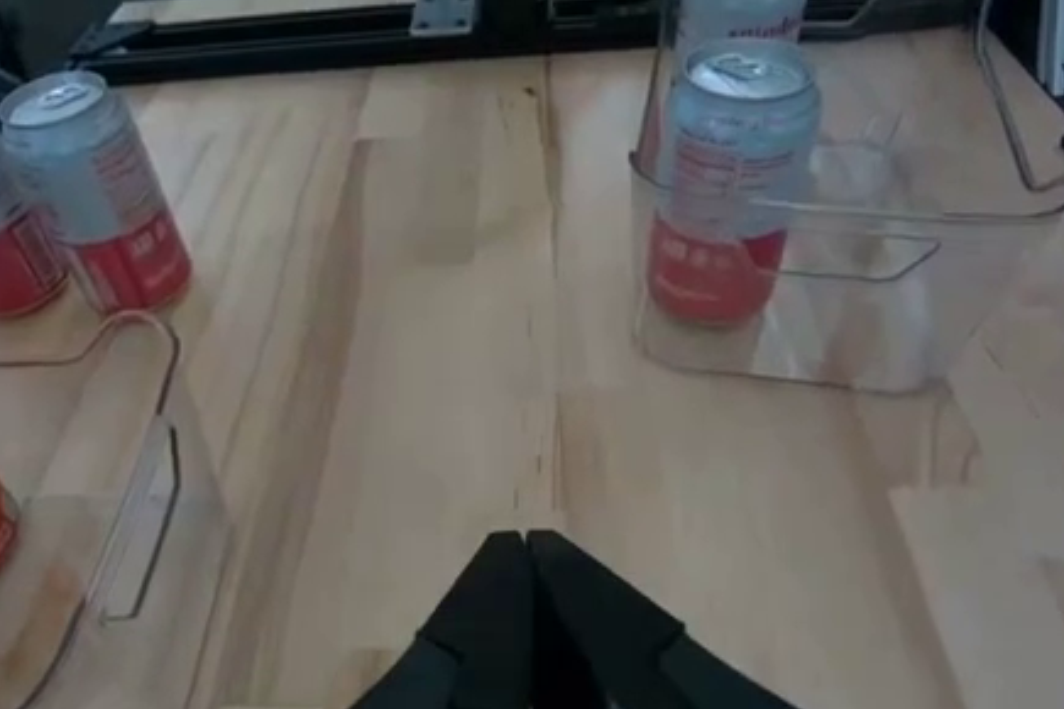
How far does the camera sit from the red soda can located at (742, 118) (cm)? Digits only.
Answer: 32.8
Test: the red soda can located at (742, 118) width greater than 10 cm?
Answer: No
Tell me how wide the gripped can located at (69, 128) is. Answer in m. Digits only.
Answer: 0.059
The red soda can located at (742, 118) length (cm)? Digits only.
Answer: 12.5
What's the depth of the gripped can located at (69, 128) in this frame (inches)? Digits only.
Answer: 15.1
